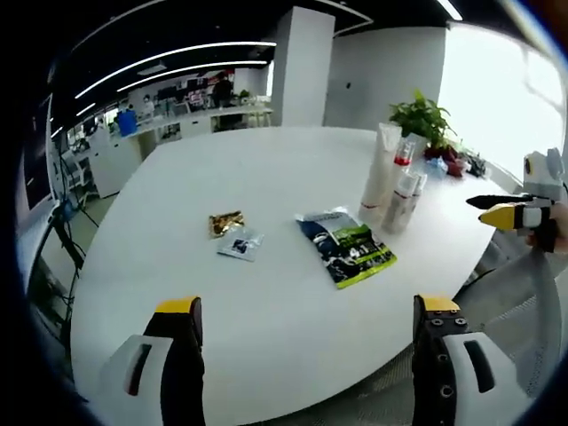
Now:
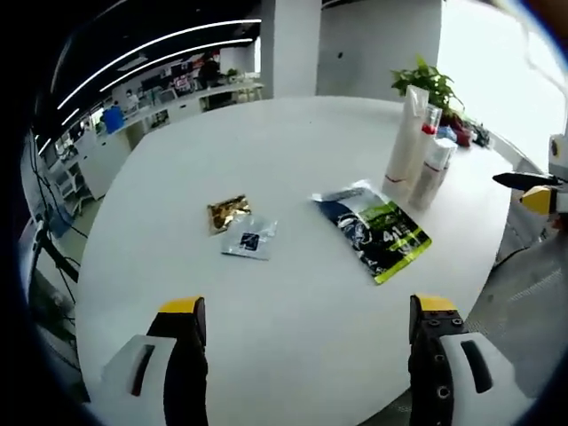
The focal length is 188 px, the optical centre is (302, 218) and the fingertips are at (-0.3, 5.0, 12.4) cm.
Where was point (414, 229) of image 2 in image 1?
[381, 248]
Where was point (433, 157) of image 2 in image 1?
[402, 185]
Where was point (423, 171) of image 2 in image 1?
[393, 198]
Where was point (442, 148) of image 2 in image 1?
[409, 177]
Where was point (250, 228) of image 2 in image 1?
[242, 236]
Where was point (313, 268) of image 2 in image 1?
[288, 272]
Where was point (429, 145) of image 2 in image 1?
[399, 174]
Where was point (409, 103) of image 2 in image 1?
[380, 138]
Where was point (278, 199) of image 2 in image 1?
[267, 216]
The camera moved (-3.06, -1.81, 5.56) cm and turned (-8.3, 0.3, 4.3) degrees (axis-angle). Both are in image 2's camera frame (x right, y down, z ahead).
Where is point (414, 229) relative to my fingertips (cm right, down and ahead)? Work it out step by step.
In image 1: (381, 248)
Lens distortion: too large to triangulate
Depth ≈ 24.0 cm
Right of the camera ≈ 16.2 cm
Down from the camera ≈ 1.6 cm
From the fingertips = (right, down, depth) - fingertips = (16.2, 1.6, 24.0) - (-0.3, 5.0, 12.4) = (16.5, -3.4, 11.6) cm
Is that point where the fingertips would close? no
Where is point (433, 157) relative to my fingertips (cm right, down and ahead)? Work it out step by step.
In image 1: (402, 185)
Lens distortion: too large to triangulate
Depth ≈ 21.0 cm
Right of the camera ≈ 18.6 cm
Down from the camera ≈ -8.7 cm
From the fingertips = (right, down, depth) - fingertips = (18.6, -8.7, 21.0) - (-0.3, 5.0, 12.4) = (18.9, -13.7, 8.6) cm
Is that point where the fingertips would close? no
